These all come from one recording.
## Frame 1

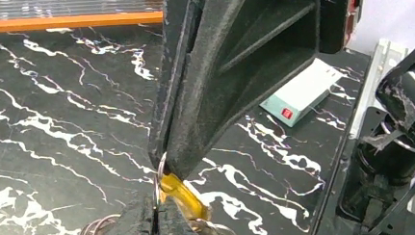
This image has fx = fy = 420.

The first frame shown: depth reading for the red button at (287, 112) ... 0.53 metres.
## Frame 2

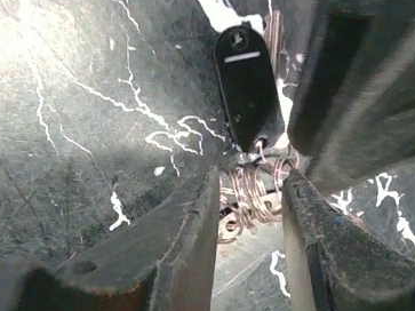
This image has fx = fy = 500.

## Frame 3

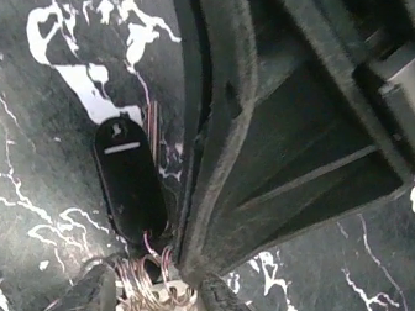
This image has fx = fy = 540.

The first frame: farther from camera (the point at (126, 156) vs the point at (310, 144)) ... The point at (310, 144).
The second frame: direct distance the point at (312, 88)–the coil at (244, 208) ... 0.06 metres.
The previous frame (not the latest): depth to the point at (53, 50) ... 0.16 metres.
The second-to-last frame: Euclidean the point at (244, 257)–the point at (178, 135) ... 0.05 metres.
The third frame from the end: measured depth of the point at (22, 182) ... 0.39 metres.
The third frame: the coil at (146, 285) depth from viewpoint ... 0.20 metres.
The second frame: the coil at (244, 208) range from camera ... 0.19 metres.
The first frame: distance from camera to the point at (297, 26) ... 0.17 metres.
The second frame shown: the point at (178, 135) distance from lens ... 0.18 metres.
